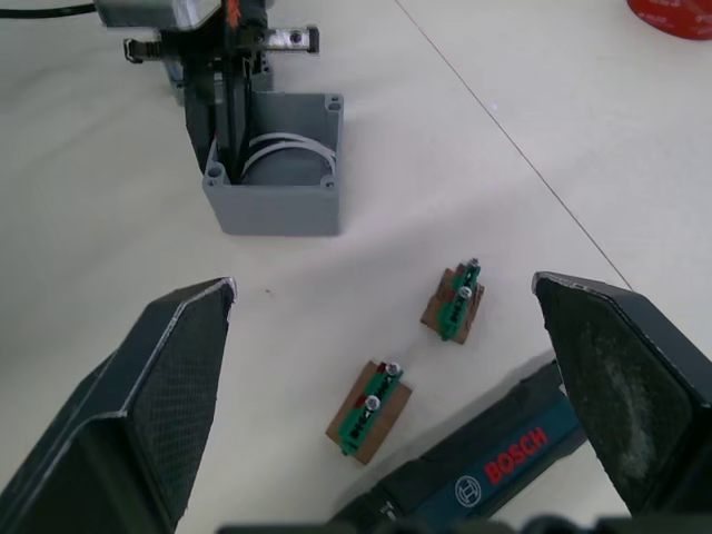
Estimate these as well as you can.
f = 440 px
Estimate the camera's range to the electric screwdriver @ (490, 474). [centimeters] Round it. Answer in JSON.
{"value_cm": 18}
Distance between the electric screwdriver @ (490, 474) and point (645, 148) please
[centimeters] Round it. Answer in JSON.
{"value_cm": 30}
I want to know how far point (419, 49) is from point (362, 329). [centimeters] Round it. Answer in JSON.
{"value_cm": 26}
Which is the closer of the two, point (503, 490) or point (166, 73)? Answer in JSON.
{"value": "point (503, 490)"}
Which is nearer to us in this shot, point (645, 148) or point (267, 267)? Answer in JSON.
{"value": "point (267, 267)"}
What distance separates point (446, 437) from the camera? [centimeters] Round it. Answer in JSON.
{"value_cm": 20}
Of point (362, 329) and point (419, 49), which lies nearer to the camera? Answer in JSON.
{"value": "point (362, 329)"}
